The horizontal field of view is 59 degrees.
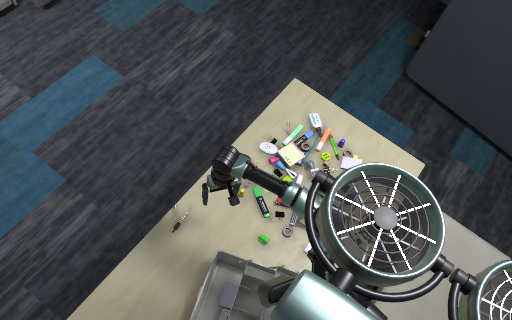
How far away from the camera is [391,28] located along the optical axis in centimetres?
322.5

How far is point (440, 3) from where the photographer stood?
3.43 meters

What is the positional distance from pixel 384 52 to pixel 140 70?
5.311ft

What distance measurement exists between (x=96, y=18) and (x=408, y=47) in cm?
208.3

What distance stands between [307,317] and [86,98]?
2.19 metres

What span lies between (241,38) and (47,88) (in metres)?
1.22

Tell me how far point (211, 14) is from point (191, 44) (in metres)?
0.30

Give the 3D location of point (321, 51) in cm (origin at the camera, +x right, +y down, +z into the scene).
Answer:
(43.4, -71.8, 302.3)

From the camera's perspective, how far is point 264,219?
1.58 m

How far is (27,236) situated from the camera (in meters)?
2.17

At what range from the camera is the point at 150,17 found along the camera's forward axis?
9.682 feet

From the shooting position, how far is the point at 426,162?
8.902 feet

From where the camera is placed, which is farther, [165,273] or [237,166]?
[165,273]

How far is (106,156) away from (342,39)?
173.4cm

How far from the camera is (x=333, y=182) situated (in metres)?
0.92

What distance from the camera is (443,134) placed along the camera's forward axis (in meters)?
2.83

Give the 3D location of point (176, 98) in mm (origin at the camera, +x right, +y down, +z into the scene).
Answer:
(-466, -361, 2677)

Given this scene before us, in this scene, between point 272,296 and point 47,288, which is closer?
point 272,296

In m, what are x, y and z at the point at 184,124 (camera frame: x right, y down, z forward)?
(-0.407, -0.202, 2.600)

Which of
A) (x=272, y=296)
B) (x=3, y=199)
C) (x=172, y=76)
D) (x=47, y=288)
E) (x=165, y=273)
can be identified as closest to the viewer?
(x=272, y=296)

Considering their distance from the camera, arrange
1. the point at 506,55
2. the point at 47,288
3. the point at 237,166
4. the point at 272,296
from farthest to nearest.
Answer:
1. the point at 506,55
2. the point at 47,288
3. the point at 237,166
4. the point at 272,296

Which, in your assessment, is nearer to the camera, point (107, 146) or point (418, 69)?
point (107, 146)

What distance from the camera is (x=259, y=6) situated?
3.14 meters
